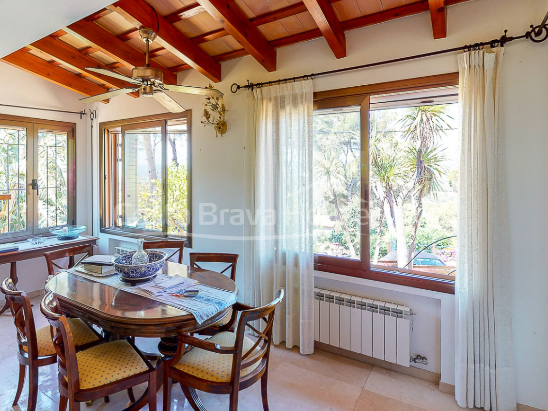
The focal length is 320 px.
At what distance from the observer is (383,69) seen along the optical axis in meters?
2.54

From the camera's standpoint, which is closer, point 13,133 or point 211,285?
point 211,285

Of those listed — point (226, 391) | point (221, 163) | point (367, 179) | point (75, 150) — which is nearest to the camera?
point (226, 391)

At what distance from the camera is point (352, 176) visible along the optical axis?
9.14 feet

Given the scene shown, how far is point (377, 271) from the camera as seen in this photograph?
2628 millimetres

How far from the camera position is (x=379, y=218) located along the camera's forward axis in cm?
275

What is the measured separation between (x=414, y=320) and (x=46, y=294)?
265 cm

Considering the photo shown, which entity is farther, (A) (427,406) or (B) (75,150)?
(B) (75,150)

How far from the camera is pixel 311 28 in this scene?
2.64 m

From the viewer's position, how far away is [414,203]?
105 inches

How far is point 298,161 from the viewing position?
2.79 m

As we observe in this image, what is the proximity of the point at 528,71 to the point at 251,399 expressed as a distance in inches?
109

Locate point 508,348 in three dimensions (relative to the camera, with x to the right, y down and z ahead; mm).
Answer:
(1478, 917, 2174)

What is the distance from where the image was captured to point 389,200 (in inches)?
107

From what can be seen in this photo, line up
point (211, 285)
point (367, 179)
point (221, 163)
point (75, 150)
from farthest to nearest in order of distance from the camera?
point (75, 150) > point (221, 163) > point (367, 179) > point (211, 285)

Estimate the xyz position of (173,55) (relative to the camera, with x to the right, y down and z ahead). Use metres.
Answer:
(-1.01, -1.49, 3.05)

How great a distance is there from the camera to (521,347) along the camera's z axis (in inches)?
86.4

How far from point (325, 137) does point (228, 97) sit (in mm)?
1085

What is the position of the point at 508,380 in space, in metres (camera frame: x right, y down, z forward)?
(1.47, 1.12, 2.17)

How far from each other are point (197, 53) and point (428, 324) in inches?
119

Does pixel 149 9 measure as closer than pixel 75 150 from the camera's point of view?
Yes

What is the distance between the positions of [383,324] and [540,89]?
184cm

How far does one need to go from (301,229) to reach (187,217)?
4.74 ft
